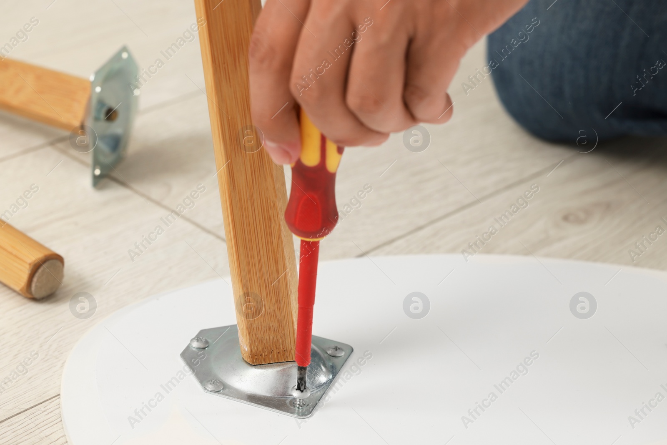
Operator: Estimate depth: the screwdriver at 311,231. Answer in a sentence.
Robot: From where the picture was taken, the screwdriver at 311,231 is about 50.1 cm away.
